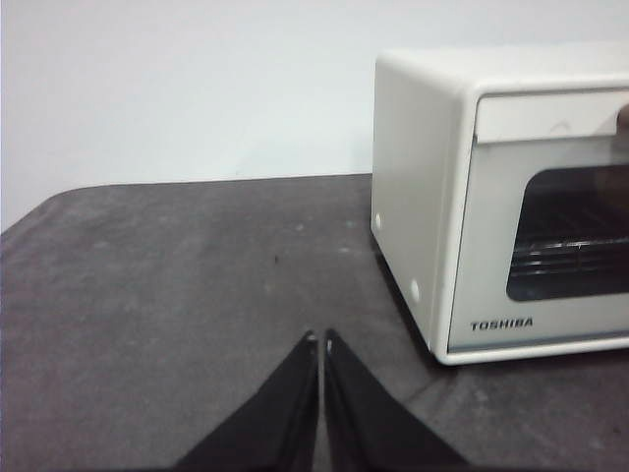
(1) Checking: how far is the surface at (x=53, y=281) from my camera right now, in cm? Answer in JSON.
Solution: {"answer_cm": 45.5}
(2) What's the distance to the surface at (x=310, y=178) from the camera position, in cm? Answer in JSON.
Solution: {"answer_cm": 72.4}
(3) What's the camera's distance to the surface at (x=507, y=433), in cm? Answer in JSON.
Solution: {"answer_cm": 28.0}
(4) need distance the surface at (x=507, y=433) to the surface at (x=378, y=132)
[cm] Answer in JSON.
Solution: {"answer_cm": 26.5}
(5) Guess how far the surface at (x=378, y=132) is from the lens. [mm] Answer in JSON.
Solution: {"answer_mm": 414}
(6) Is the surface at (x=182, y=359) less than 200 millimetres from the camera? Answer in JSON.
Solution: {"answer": false}
